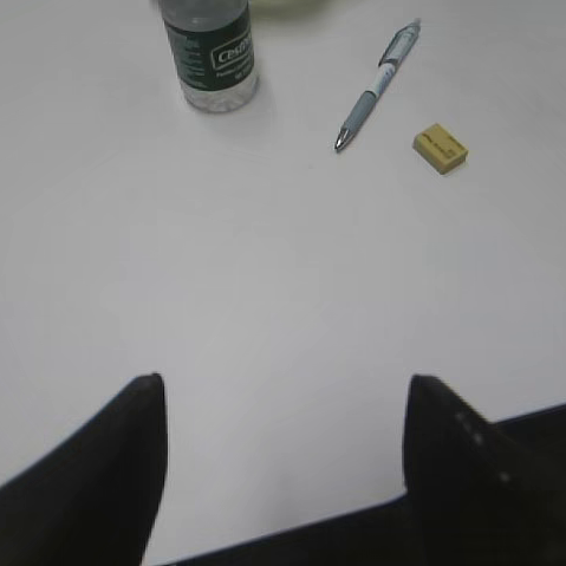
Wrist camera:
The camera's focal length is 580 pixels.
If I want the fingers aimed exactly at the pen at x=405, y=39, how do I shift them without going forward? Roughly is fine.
right: 10cm / up: 7cm
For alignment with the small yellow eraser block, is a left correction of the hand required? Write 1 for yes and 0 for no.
0
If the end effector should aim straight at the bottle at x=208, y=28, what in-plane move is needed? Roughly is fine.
left: 4cm / up: 8cm
